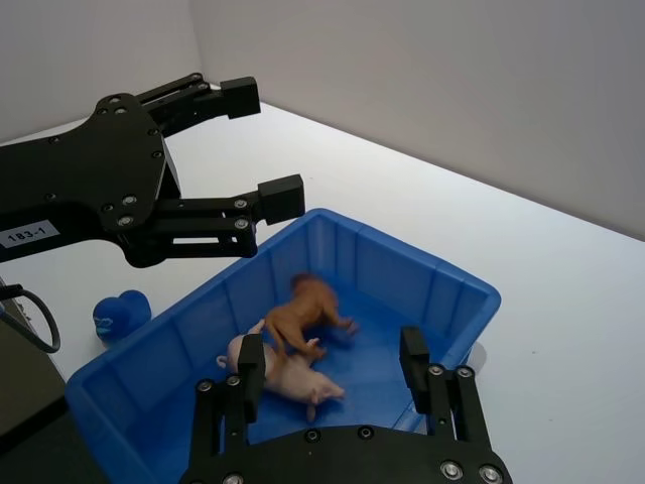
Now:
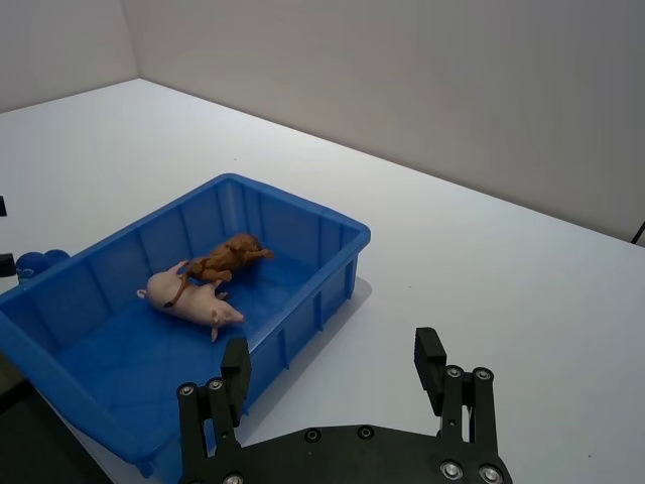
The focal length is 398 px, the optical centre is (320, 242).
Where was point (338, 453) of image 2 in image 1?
on the gripper
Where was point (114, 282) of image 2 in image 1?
[198, 339]
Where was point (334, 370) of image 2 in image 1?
hidden
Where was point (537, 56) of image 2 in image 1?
out of view
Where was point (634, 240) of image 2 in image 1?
out of view
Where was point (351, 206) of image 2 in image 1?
[448, 241]
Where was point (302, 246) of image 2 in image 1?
[405, 298]
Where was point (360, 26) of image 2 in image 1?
[463, 32]
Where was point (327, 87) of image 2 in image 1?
[415, 99]
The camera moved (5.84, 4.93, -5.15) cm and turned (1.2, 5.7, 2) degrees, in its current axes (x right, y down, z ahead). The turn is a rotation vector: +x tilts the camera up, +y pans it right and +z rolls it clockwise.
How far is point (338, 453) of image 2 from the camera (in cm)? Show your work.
In image 1: it moves with the camera, so can't triangulate
Depth ≈ 10.6 cm
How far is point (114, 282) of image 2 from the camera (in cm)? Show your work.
In image 1: (198, 339)
Lens distortion: small
With the camera's turn undone = (198, 339) rotated by (-1.2, -5.7, -2) degrees = (156, 357)
Shift in y = 357 - 282 = 75 px
Pixels from centre = 357 - 242 = 115 px
Depth = (focal length * move down - pixels from centre * move ahead) / shift = (398 * 4.93 - 115 * (-5.15)) / 75 = (1962.14 - (-592.25)) / 75 = 2554.39 / 75 = 34.1 cm
